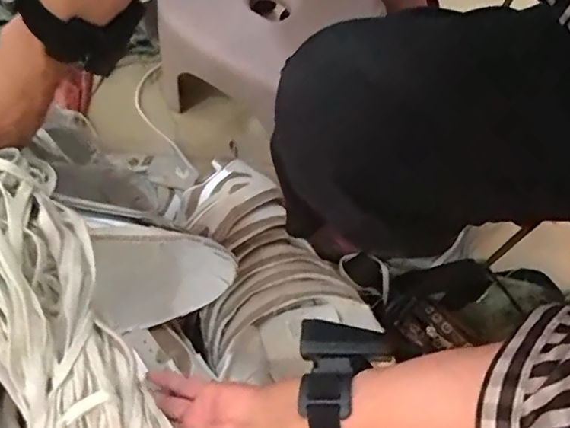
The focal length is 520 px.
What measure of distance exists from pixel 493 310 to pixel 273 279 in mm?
313

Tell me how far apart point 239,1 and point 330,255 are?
371 millimetres

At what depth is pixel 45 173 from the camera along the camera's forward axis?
1.423ft

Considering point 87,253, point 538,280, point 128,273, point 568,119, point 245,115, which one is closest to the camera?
point 568,119

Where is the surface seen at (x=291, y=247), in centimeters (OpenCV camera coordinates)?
(0.7, 3.7, 58.8)

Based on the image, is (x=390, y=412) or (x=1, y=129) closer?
(x=390, y=412)

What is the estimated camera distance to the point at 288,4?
0.63 metres

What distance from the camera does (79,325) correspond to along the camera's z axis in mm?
383

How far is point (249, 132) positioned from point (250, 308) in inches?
12.32

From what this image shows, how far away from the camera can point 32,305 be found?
1.178 ft

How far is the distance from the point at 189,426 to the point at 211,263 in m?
0.16

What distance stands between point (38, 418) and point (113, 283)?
0.444 feet

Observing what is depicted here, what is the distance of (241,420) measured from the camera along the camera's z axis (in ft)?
1.21

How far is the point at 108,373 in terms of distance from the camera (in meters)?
0.40

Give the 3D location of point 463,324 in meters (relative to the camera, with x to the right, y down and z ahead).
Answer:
(0.230, 0.142, 0.675)

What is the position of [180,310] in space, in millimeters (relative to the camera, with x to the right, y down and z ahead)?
(-102, 94, 513)

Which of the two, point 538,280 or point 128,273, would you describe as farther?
point 538,280

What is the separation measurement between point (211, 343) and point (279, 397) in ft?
0.63

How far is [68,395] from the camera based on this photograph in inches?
14.85

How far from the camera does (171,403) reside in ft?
1.45

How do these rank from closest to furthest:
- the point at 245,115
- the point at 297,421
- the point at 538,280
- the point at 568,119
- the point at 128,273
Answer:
the point at 568,119, the point at 297,421, the point at 128,273, the point at 538,280, the point at 245,115

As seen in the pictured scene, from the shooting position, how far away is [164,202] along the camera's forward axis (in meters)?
0.62

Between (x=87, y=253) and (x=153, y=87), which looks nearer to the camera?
(x=87, y=253)
